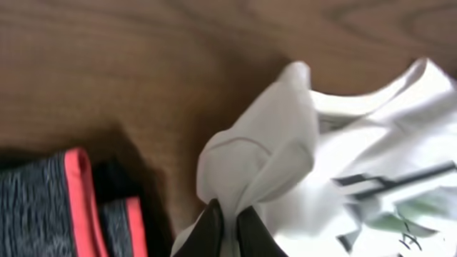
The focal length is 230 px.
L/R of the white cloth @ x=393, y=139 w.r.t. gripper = right
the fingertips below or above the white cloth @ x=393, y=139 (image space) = below
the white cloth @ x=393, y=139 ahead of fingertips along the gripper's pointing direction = 5 inches
